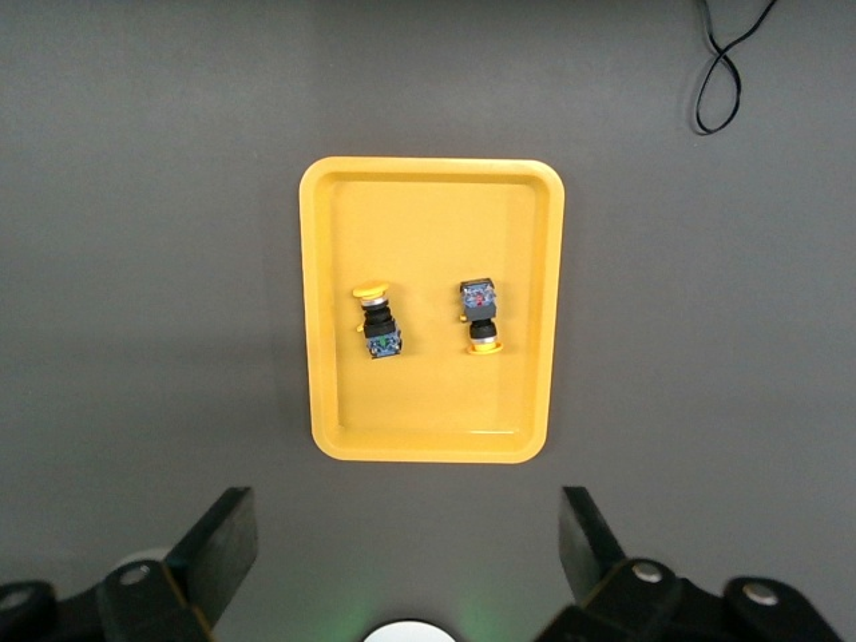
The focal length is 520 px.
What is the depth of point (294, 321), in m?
0.584
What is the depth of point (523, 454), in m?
0.593
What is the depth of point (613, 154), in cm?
53.0
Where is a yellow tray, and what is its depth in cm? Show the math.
Position in the image: (428, 181)
Endpoints: (429, 461), (433, 157)
Span in pixels = √((433 - 429)² + (461 - 157)²) = 304 px
Physical span ≈ 33.6 cm
Distance from the camera = focal length × physical span / span in pixels = 520 × 33.6 / 304 = 57.5 cm
